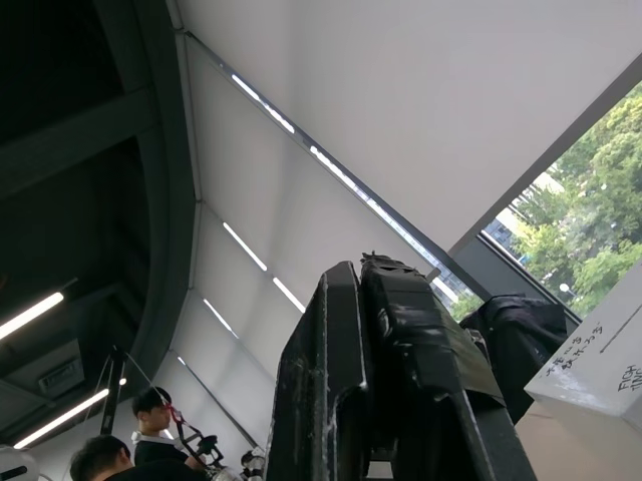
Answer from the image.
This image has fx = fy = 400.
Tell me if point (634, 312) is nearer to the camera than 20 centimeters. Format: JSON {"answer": false}
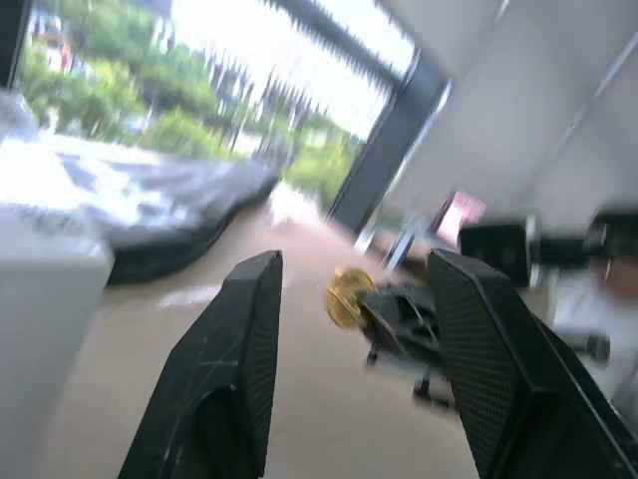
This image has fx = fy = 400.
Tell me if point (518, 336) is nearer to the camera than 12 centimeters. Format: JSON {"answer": true}
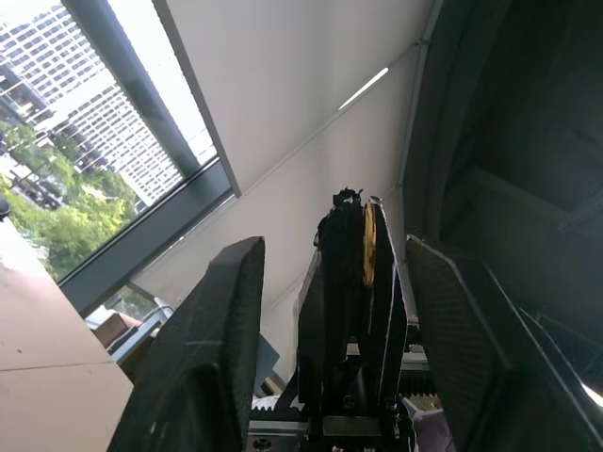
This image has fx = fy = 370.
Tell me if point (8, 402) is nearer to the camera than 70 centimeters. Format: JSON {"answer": true}
